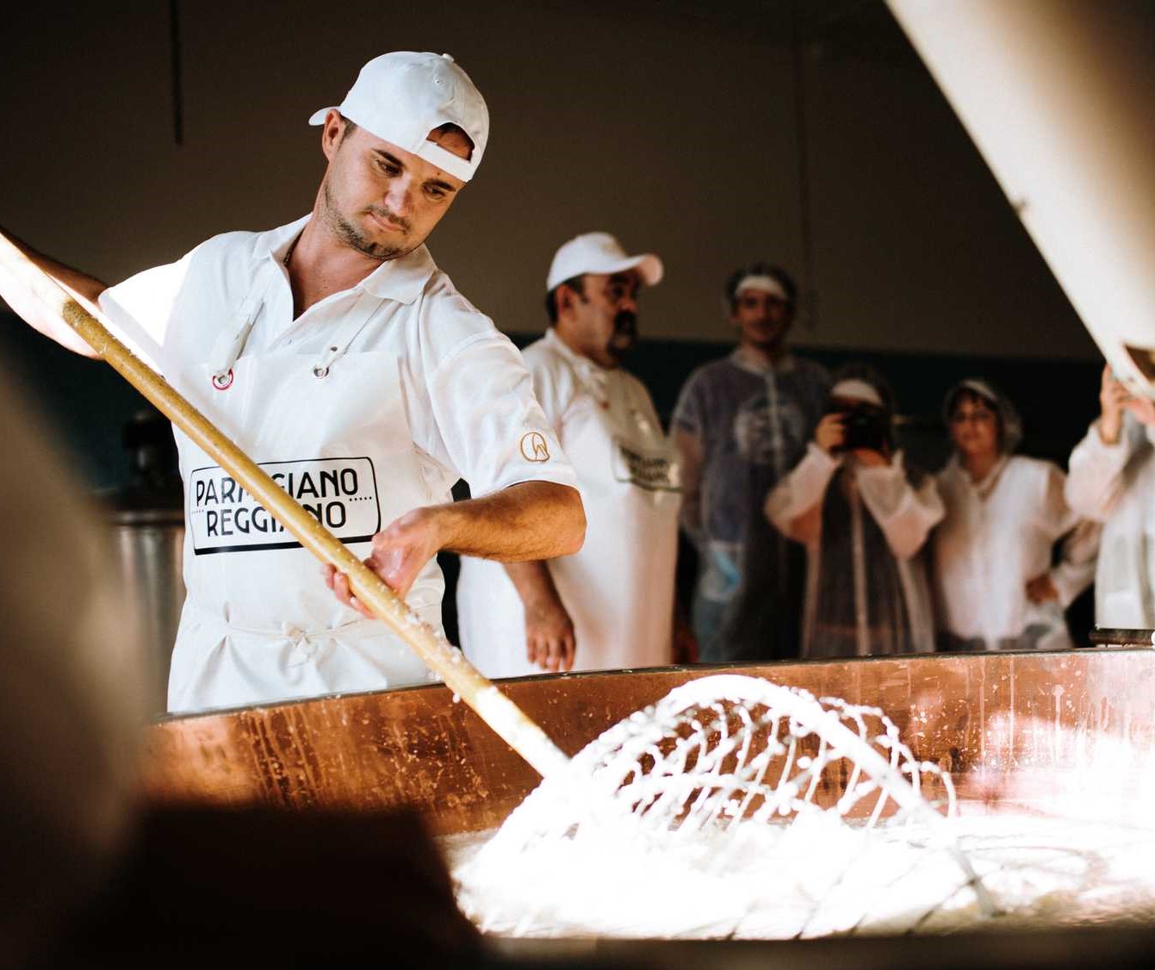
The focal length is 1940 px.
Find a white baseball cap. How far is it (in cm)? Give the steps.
Position in the image: (417, 106)
Edges: (355, 83), (488, 134)
Size in the image = sqrt((488 - 355)**2 + (134 - 83)**2) = 142 px
Real size ~ 18.0 cm
Depth = focal length * real size / size in the image = 1940 * 18.0 / 142 = 245.9 cm
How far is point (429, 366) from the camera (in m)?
2.484
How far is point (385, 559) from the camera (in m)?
2.149
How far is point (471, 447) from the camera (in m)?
2.472
